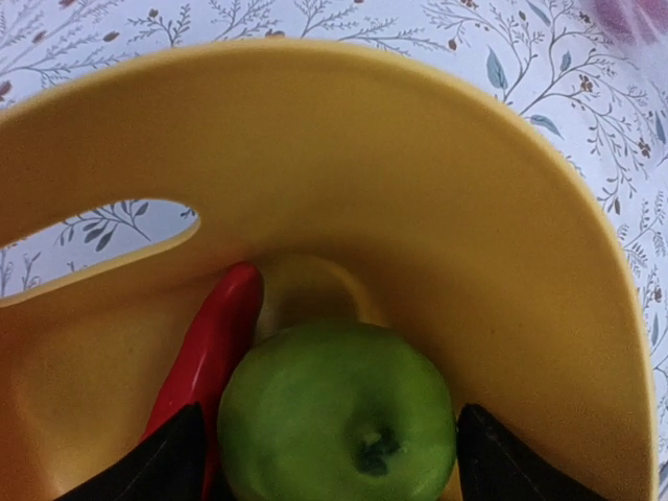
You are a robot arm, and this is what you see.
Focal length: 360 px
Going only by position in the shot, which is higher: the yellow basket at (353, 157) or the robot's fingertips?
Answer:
the yellow basket at (353, 157)
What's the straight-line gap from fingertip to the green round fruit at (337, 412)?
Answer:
2.3 centimetres
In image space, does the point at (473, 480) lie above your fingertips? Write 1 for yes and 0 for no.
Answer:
0
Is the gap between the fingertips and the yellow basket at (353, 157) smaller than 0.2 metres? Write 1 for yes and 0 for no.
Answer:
1
